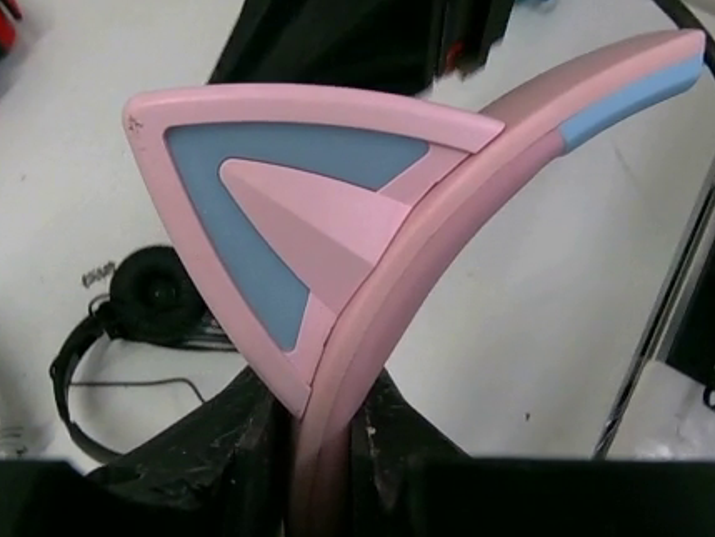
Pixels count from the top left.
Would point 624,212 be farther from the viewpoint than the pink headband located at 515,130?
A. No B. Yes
B.
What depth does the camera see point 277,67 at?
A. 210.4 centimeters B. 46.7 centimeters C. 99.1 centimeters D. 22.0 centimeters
D.
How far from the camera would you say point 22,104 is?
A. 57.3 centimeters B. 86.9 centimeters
A.
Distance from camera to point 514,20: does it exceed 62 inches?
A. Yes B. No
B.
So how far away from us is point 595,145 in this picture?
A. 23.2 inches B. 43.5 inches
A.
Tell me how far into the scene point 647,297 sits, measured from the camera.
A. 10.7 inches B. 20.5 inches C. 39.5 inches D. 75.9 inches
B.
